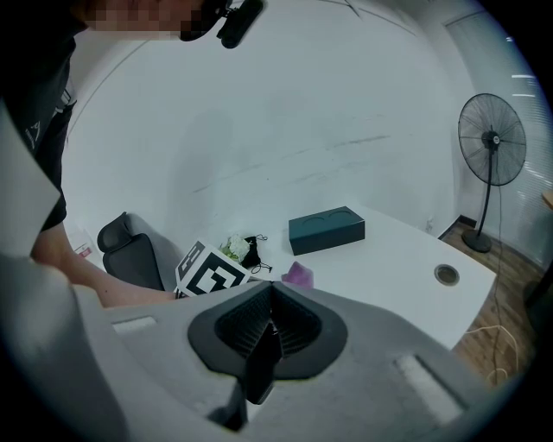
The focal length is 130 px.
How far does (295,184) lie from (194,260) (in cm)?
47.9

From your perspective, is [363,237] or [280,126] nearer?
[363,237]

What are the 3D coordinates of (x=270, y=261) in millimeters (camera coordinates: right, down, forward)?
(-18, 143, 434)

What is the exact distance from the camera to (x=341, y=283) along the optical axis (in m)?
0.263

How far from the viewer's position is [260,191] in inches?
20.93

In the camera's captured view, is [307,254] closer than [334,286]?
No

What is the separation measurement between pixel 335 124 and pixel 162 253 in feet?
3.578

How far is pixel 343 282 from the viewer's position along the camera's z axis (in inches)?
10.38

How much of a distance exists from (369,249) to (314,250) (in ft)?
0.546

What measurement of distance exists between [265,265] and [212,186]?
1.265ft

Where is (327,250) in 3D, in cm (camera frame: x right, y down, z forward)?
(16.3, 9.8, 38.8)

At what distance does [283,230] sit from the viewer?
590 mm

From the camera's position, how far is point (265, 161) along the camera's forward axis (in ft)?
1.634

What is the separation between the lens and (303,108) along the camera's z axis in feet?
1.431

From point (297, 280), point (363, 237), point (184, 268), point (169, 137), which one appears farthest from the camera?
point (169, 137)

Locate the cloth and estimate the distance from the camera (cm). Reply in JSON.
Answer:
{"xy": [299, 277], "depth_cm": 23.7}

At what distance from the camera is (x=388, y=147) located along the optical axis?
19.41 inches

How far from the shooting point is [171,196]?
0.509m
